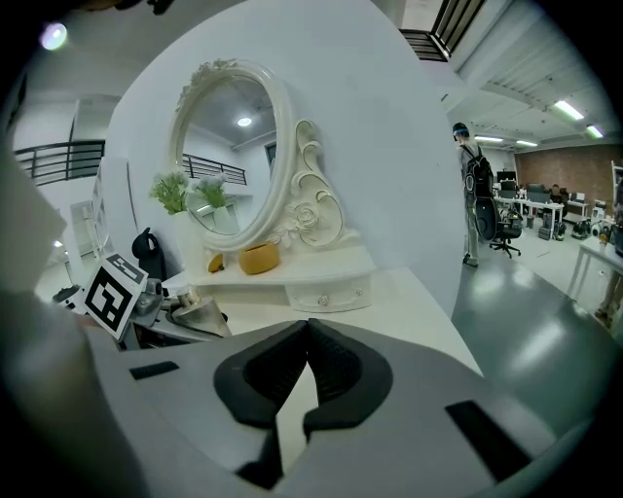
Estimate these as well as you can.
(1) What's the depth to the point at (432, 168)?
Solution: ~28.7 cm
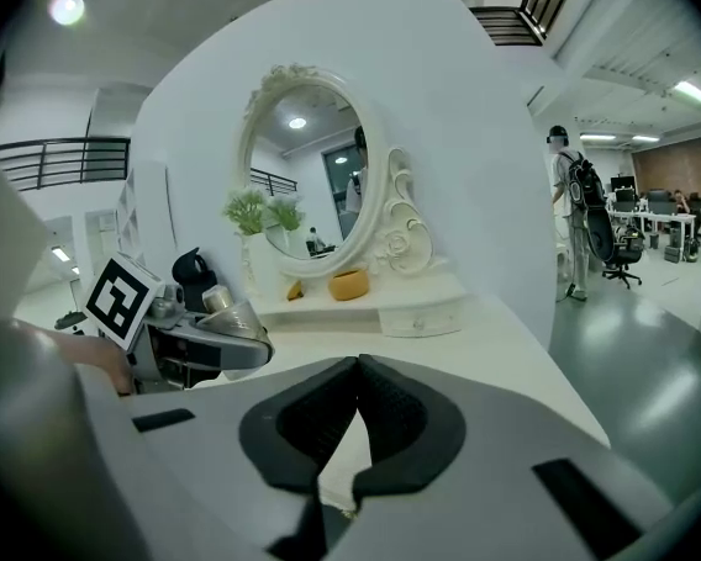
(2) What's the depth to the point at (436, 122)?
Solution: ~34.8 cm
